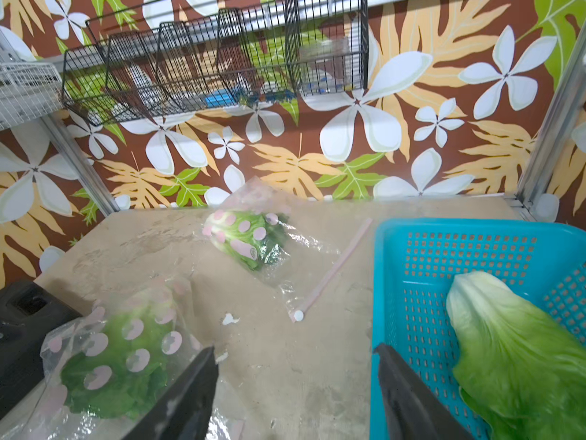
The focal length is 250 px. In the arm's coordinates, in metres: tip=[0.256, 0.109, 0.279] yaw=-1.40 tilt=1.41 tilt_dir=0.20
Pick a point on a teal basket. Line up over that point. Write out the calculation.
Teal basket: pixel (478, 231)
Spot straight below the gripper: below the picture
Gap right in the picture ≈ 0.241 m
Gap up in the picture ≈ 0.237 m
Picture right, in the arm's axes = (cos(yaw), sin(yaw)) = (cos(-1.40), sin(-1.40)) = (0.170, -0.985)
Picture up, in the arm's axes = (-sin(yaw), cos(yaw)) = (0.985, 0.170)
Move = gap right × picture right + gap up × picture up = 0.241 × (0.170, -0.985) + 0.237 × (0.985, 0.170) = (0.274, -0.197) m
Goal = tip + move = (0.256, 0.109) + (0.274, -0.197) = (0.530, -0.088) m
Length of the move = √(0.274² + (-0.197)²) = 0.337 m
Lined up before the move (within 0.02 m)? 0.337 ≥ 0.02, so no
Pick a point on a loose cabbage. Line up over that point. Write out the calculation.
Loose cabbage: pixel (522, 354)
Spot straight below the gripper: below the picture
Gap right in the picture ≈ 0.194 m
Gap up in the picture ≈ 0.077 m
Picture right, in the arm's axes = (cos(yaw), sin(yaw)) = (cos(-1.40), sin(-1.40)) = (0.170, -0.985)
Picture up, in the arm's axes = (-sin(yaw), cos(yaw)) = (0.985, 0.170)
Move = gap right × picture right + gap up × picture up = 0.194 × (0.170, -0.985) + 0.077 × (0.985, 0.170) = (0.109, -0.178) m
Goal = tip + move = (0.256, 0.109) + (0.109, -0.178) = (0.365, -0.069) m
Length of the move = √(0.109² + (-0.178)²) = 0.209 m
Lined up before the move (within 0.02 m)? 0.209 ≥ 0.02, so no
